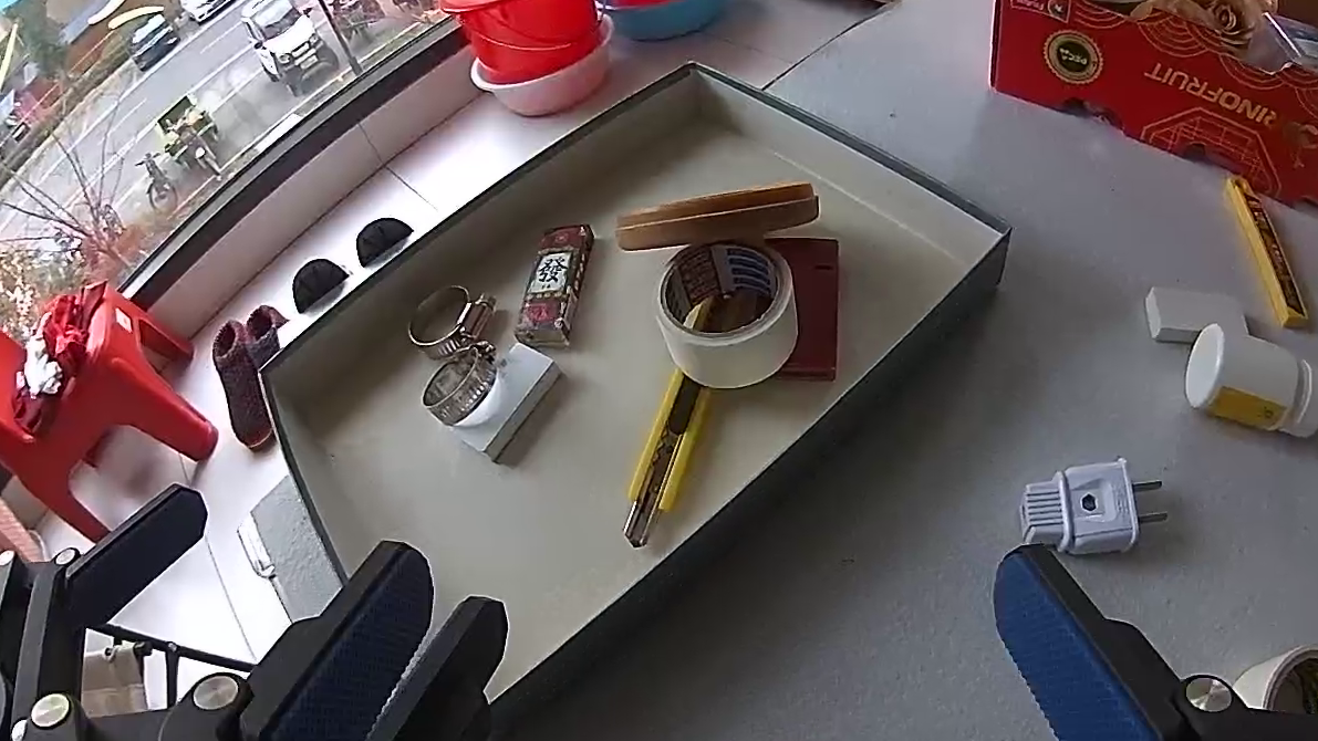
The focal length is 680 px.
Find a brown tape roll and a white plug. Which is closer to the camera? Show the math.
Brown tape roll: pixel (716, 218), depth ≈ 24.0 cm
White plug: pixel (1087, 509), depth ≈ 20.9 cm
Compare the depths: 20.9 < 24.0
Closer to the camera: white plug
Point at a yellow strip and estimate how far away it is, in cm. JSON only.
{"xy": [1264, 251], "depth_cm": 25.9}
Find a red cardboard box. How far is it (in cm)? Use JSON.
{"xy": [1225, 83], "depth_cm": 26.0}
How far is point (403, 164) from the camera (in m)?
1.391
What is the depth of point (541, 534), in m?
0.249
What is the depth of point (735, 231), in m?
0.245
